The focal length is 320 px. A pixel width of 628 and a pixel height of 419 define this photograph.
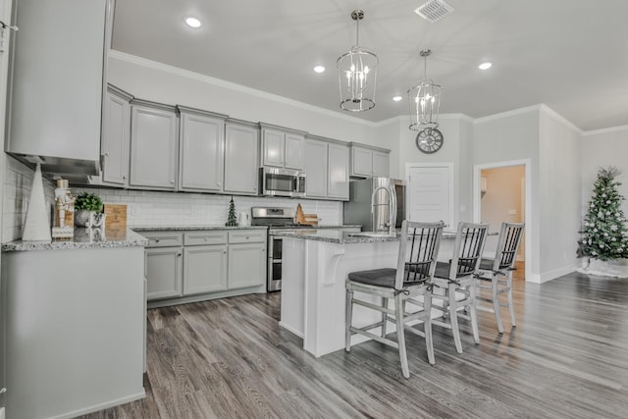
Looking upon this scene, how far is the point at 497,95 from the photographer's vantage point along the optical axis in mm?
4906

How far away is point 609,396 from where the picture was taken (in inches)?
74.2

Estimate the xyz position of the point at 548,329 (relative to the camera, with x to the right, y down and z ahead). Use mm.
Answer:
(2206, 1128, 2994)

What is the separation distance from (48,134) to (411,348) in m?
2.69

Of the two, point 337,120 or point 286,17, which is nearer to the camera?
point 286,17

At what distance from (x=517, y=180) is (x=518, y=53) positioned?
5049 mm

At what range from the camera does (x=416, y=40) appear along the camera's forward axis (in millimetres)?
3439

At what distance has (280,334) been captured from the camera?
9.05 feet

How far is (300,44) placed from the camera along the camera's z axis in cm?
355

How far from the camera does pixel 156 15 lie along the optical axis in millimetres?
3041

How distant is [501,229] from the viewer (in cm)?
284

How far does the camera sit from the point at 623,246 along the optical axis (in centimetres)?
579

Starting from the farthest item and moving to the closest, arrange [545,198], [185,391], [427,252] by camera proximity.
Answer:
[545,198]
[427,252]
[185,391]

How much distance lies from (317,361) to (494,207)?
750cm

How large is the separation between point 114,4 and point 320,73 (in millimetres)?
2328

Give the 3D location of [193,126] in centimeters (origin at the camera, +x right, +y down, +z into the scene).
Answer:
(-149, -104, 395)

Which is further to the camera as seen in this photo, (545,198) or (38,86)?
(545,198)

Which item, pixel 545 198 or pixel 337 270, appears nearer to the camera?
pixel 337 270

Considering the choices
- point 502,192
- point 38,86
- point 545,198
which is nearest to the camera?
point 38,86

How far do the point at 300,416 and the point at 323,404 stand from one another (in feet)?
0.52

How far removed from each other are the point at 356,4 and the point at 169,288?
342 cm

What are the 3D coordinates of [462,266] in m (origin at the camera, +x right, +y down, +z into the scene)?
(1.24, 0.47, 2.65)

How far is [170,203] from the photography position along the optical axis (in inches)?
161
